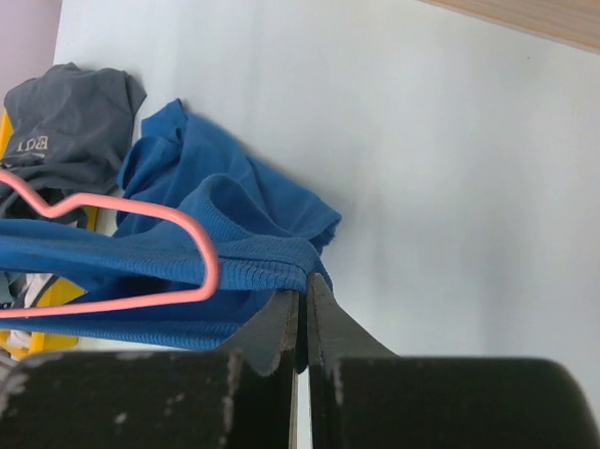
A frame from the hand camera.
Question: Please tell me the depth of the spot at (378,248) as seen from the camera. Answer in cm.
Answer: 31.1

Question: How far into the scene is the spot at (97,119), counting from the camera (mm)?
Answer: 510

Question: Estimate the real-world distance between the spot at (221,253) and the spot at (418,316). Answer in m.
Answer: 0.187

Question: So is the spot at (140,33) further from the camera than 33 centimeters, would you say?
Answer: yes

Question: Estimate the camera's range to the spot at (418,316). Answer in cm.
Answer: 28.5

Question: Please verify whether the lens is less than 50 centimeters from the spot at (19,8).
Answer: no

